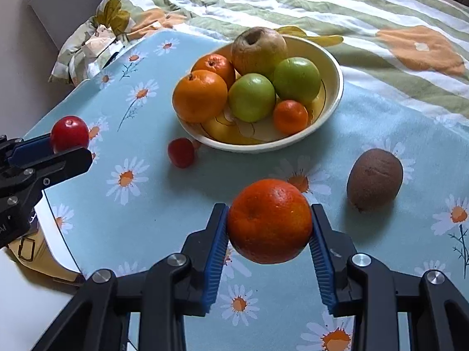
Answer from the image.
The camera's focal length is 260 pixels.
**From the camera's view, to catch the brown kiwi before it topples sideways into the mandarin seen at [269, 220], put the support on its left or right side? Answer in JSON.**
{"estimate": "left"}

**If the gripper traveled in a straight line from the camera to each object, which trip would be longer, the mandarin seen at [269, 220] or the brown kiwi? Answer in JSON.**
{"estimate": "the brown kiwi"}

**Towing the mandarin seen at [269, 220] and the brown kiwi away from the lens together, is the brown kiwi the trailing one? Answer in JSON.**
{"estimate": "no"}

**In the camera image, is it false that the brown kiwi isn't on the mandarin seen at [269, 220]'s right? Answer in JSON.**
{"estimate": "yes"}

